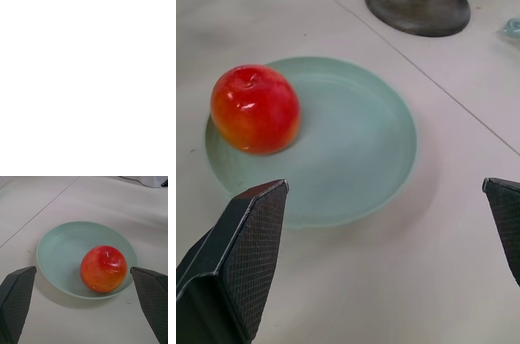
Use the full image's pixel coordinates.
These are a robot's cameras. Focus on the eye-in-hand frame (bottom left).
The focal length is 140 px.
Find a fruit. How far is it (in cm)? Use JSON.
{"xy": [103, 268], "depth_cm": 19.8}
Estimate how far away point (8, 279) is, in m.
0.075
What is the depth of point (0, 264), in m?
0.260
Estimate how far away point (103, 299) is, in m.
0.226
